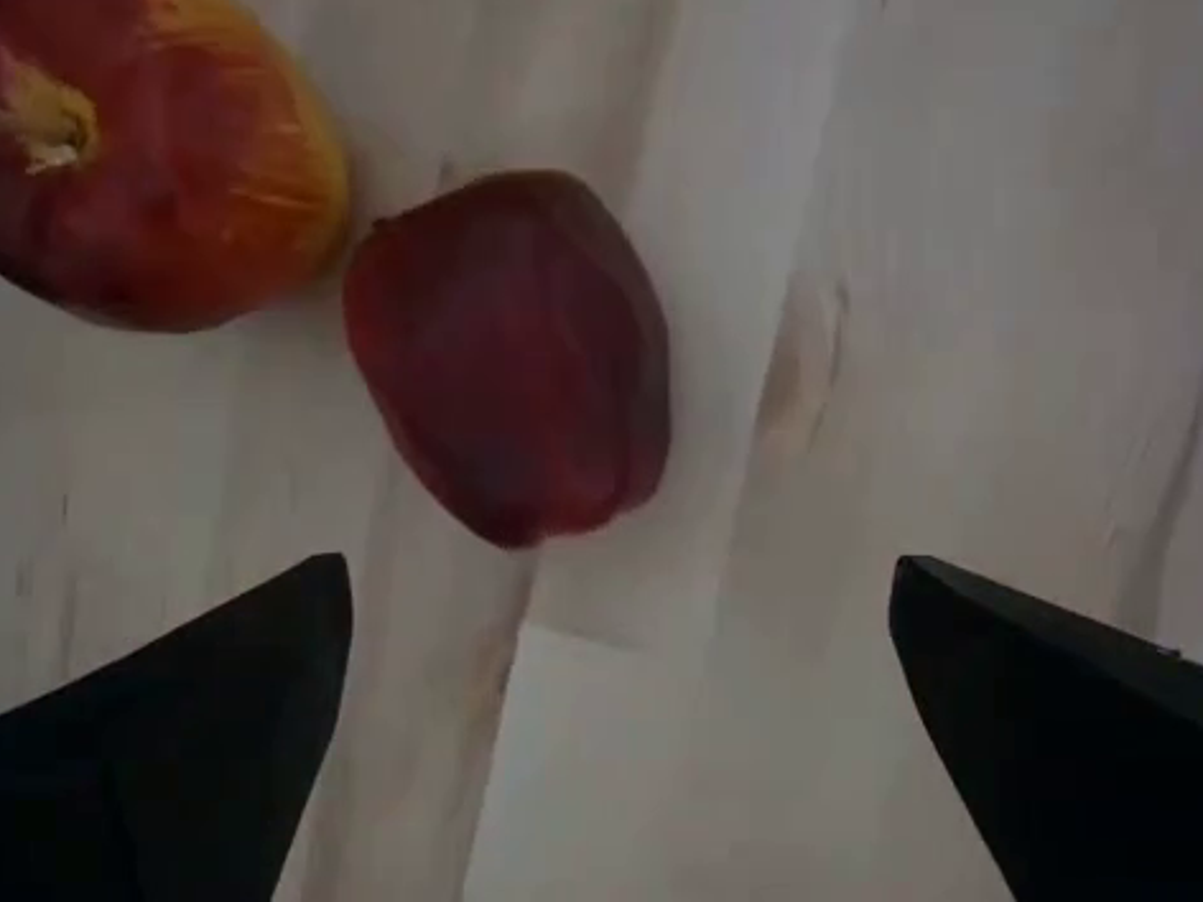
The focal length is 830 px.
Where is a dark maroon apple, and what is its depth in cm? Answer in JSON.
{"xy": [508, 337], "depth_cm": 14.6}
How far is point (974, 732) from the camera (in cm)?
8.9
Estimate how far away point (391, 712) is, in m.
0.22
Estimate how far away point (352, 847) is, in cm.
22.2
